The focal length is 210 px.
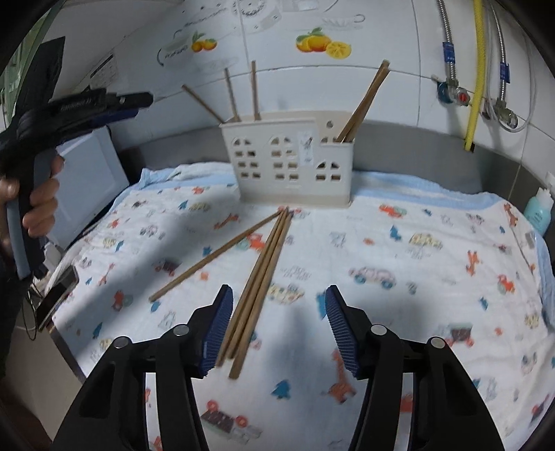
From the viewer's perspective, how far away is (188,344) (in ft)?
0.23

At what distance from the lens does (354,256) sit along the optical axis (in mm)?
252

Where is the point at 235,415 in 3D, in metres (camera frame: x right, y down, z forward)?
(-0.036, 0.156, 0.135)

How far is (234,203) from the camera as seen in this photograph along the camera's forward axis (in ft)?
1.23

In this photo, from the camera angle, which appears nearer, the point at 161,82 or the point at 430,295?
the point at 430,295

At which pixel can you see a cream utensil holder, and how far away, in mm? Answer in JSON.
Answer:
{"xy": [288, 167], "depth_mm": 299}

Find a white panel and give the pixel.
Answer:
(90, 177)

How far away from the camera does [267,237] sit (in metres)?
0.30

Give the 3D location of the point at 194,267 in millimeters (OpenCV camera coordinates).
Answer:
(-109, 41, 265)

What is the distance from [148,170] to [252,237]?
0.46m

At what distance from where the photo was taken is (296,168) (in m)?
0.30

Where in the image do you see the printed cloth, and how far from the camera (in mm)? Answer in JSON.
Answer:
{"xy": [416, 243], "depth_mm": 249}

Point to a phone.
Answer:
[57, 295]

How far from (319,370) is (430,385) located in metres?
0.14

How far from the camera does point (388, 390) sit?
0.149 ft

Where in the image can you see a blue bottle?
(538, 212)

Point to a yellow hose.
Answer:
(480, 69)

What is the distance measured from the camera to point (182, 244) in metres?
0.31

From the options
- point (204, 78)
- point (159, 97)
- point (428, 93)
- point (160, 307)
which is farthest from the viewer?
point (159, 97)

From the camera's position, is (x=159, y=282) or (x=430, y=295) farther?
(x=159, y=282)

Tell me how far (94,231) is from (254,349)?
491mm

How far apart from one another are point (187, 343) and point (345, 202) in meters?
0.30

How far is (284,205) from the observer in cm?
34.6
